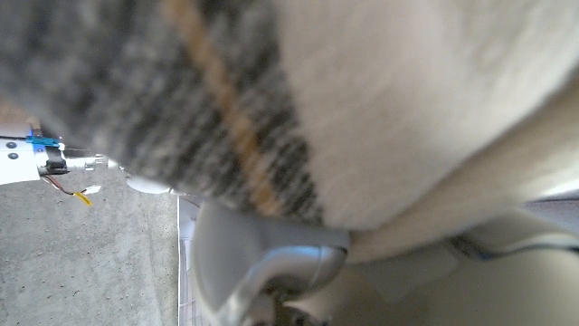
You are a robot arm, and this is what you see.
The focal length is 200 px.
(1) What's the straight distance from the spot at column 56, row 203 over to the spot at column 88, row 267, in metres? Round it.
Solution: approximately 0.21 metres
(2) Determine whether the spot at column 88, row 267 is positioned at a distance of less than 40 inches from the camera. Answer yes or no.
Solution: yes
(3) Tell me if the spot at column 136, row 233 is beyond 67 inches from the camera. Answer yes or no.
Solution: no
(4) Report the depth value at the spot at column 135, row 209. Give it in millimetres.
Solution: approximately 814 millimetres
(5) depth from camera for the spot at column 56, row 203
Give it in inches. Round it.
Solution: approximately 25 inches
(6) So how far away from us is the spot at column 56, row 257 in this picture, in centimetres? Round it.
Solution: approximately 61 centimetres
